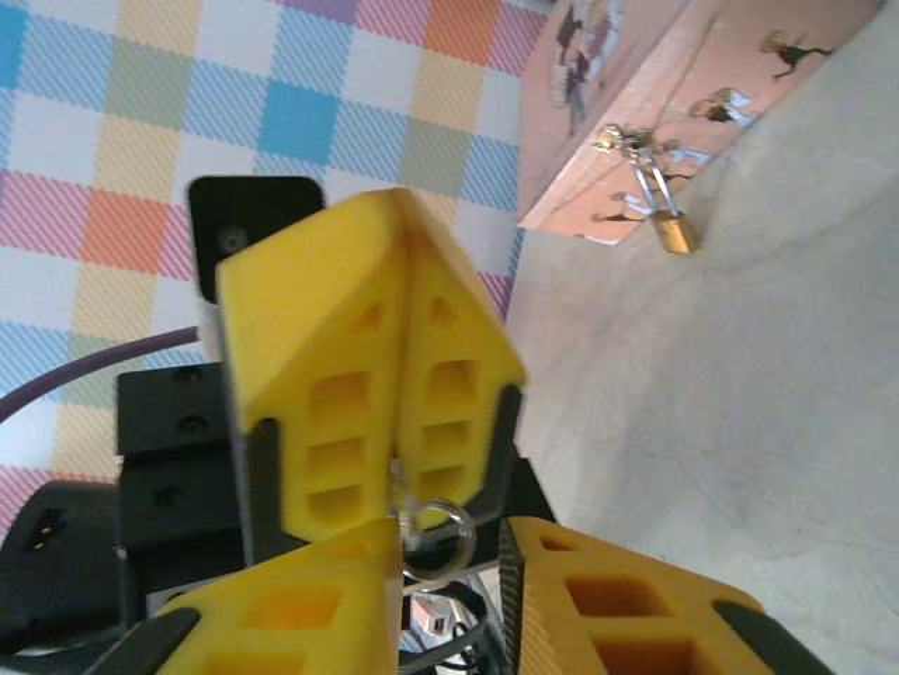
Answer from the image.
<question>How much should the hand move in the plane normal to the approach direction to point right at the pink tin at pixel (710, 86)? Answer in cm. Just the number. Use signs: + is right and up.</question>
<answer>(14.3, 6.4)</answer>
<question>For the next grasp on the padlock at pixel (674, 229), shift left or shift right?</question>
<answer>right</answer>
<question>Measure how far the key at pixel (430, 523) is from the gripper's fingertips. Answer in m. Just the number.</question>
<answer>0.020</answer>
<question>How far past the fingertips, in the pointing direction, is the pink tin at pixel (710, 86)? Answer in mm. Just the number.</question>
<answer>262</answer>
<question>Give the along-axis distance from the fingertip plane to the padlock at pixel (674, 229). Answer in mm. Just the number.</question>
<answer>277</answer>
